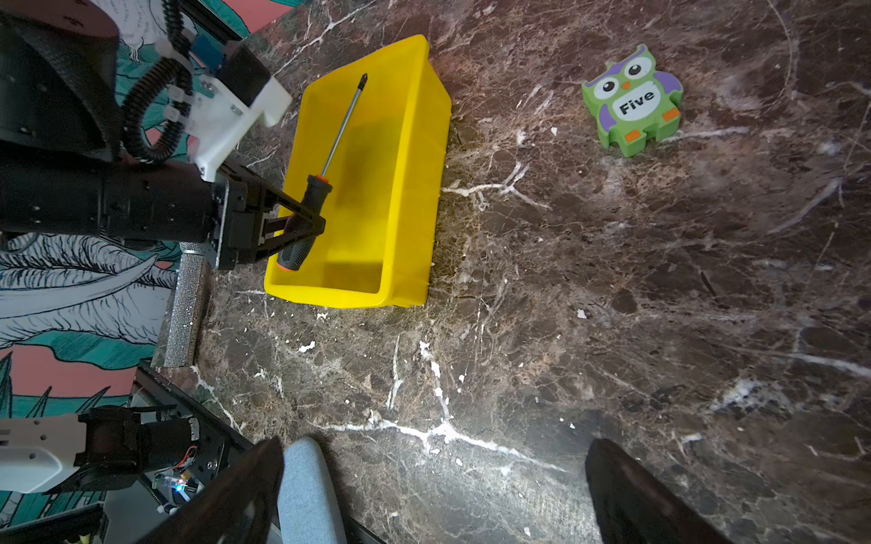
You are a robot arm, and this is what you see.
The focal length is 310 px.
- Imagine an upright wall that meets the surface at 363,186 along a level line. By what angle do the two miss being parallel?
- 89°
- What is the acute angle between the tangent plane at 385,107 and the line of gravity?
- 9°
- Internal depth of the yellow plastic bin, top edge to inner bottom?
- 7.2cm
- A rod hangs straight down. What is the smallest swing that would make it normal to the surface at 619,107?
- 1°
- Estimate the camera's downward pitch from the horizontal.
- 57°
